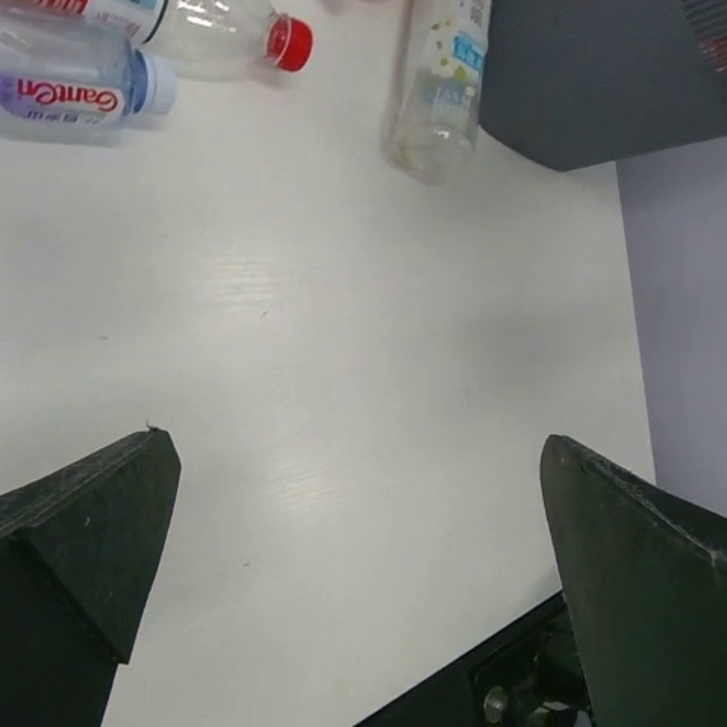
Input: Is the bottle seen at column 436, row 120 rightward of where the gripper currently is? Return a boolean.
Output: true
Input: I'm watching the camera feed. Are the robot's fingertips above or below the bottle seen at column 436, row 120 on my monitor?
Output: below
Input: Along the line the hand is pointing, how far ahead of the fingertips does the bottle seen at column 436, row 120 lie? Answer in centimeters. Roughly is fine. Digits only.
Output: 36
